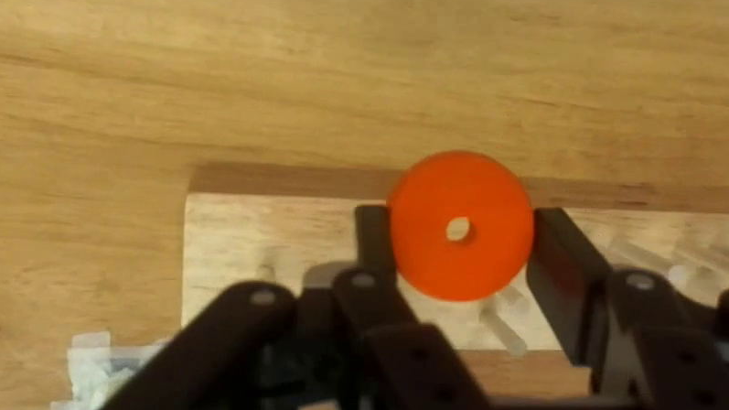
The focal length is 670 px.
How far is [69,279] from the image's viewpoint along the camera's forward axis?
225 mm

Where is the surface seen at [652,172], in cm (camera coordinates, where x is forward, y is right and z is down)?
(26.0, 10.9, -1.3)

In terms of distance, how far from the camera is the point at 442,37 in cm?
23.3

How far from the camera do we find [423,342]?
0.332ft

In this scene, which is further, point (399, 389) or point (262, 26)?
point (262, 26)

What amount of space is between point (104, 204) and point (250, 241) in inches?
1.99

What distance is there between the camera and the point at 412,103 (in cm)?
23.6

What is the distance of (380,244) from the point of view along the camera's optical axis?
0.475 ft

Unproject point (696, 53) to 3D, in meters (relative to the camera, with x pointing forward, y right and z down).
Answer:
(0.253, 0.124, -0.057)

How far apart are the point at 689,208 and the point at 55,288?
9.24 inches

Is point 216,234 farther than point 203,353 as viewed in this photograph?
Yes

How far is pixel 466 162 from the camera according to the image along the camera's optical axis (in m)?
0.161

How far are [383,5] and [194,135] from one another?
0.078 m

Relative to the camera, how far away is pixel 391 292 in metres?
0.124

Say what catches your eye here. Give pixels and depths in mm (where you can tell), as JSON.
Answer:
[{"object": "orange ring", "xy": [424, 242]}, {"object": "wooden peg rack", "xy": [298, 234], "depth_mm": 226}]

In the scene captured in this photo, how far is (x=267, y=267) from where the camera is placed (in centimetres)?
22.6

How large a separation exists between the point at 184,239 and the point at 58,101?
6.1 cm

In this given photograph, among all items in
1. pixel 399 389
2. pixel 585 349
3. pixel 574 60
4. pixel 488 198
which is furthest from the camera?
pixel 574 60
